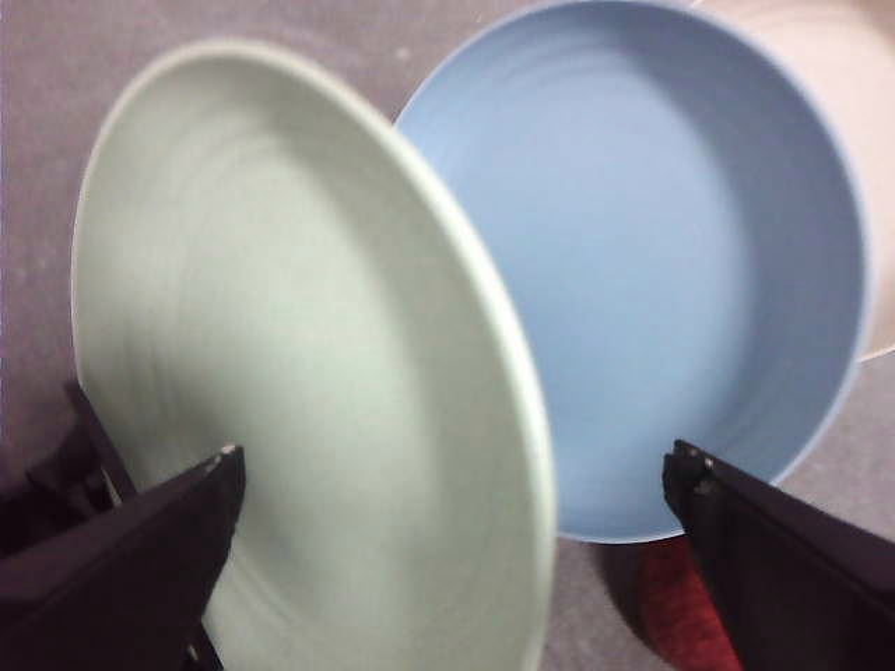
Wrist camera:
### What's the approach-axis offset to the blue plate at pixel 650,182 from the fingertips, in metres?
approximately 0.126 metres

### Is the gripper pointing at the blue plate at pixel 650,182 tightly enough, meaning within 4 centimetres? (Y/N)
N

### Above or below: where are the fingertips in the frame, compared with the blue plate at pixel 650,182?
below

